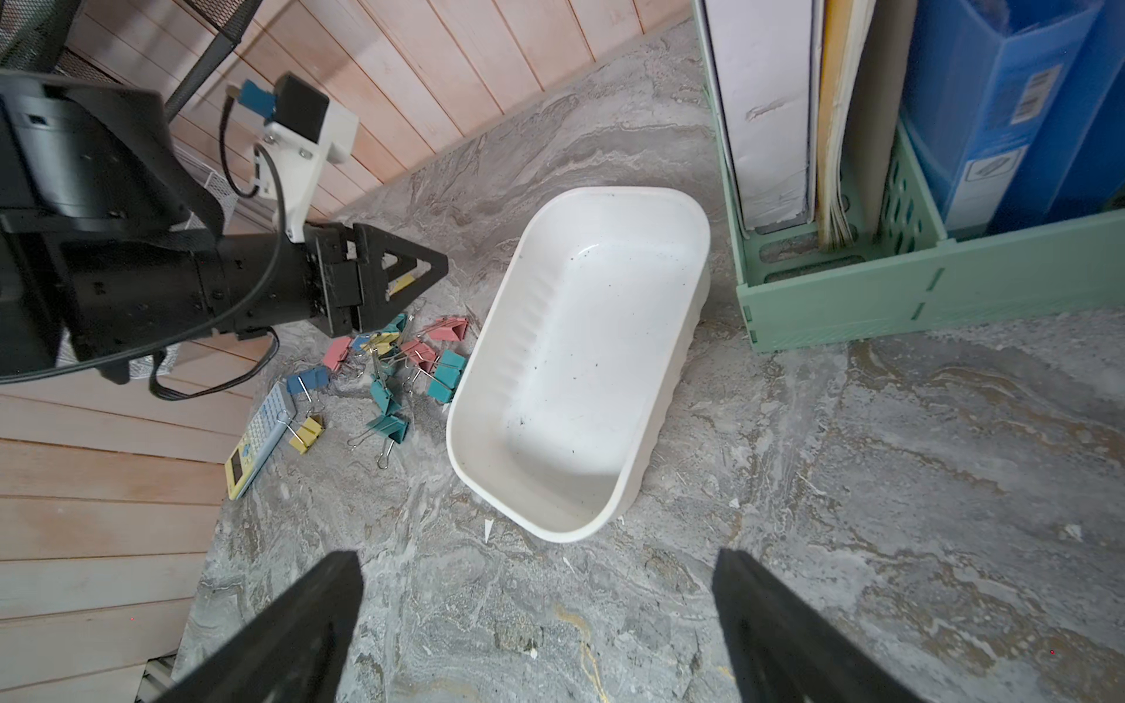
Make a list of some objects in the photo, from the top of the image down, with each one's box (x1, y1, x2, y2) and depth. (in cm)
1. white plastic bin: [447, 187, 710, 542]; 35.9 cm
2. red binder clip: [421, 317, 468, 342]; 46.8 cm
3. yellow binder clip: [363, 332, 400, 357]; 52.8 cm
4. red binder clip: [322, 337, 351, 373]; 57.8 cm
5. red binder clip: [400, 339, 437, 373]; 48.9 cm
6. blue binder clip: [427, 349, 467, 404]; 44.6 cm
7. blue binder clip: [286, 365, 329, 394]; 57.8 cm
8. blue binder clip: [370, 378, 401, 415]; 48.0 cm
9. calculator: [225, 381, 296, 500]; 61.7 cm
10. blue binder clip: [366, 415, 408, 443]; 45.4 cm
11. yellow binder clip: [289, 415, 325, 455]; 56.0 cm

